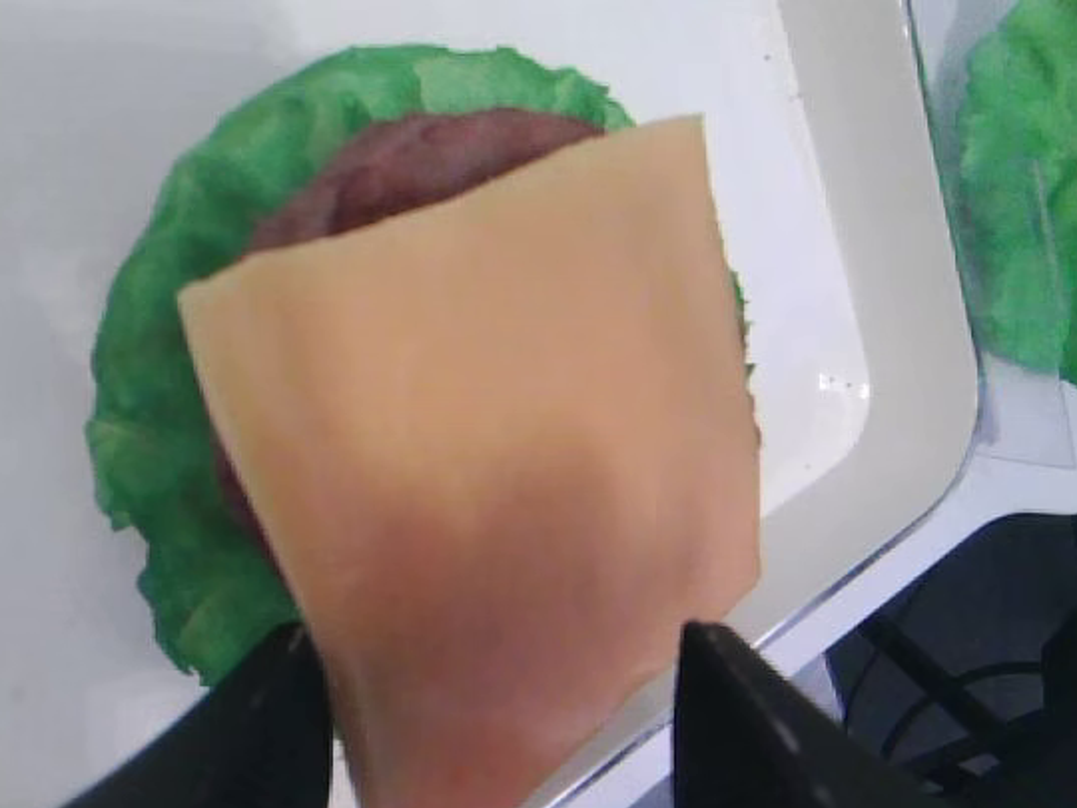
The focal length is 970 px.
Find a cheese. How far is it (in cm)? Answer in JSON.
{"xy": [481, 409], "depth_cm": 11.8}
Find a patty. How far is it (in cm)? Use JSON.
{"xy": [405, 164], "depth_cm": 13.2}
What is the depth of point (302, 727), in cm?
10.3
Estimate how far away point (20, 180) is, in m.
0.15
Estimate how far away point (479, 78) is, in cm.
15.6
